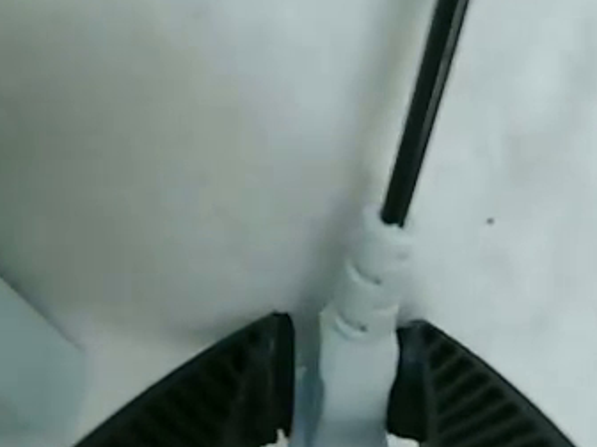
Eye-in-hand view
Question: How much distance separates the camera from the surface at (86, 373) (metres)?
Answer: 0.142 m

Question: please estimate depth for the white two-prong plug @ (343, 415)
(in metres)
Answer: 0.123 m

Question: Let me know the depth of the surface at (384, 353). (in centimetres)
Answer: 11.8 cm

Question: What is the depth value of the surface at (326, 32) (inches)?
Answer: 4.1 in

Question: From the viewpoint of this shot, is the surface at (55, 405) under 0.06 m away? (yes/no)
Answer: no

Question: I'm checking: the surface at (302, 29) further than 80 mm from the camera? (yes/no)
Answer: yes

